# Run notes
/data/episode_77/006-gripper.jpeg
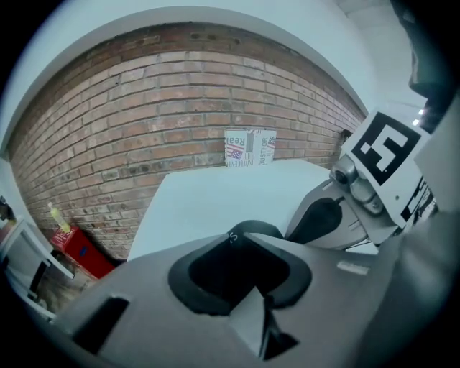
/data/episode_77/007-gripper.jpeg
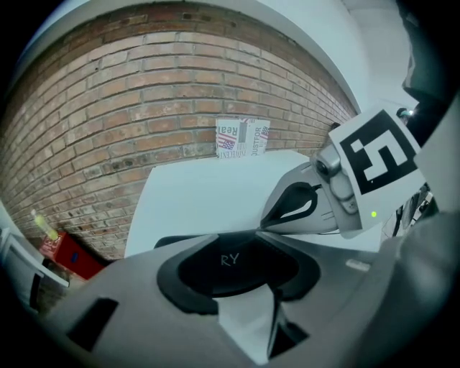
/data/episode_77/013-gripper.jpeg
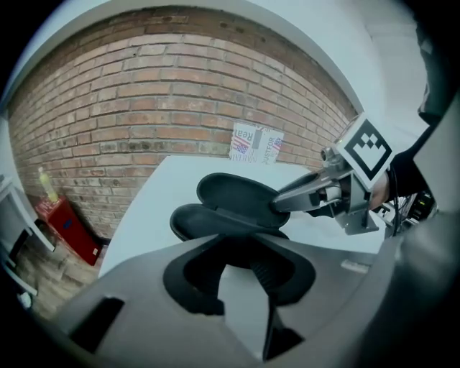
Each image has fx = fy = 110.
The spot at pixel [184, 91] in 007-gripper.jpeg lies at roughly 12 inches from the camera.
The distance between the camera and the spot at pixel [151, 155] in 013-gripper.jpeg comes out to 16 inches.
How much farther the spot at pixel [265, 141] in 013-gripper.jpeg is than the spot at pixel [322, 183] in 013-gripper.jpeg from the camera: 14 inches.
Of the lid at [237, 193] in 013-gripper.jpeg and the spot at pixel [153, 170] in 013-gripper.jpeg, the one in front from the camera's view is the lid at [237, 193] in 013-gripper.jpeg.
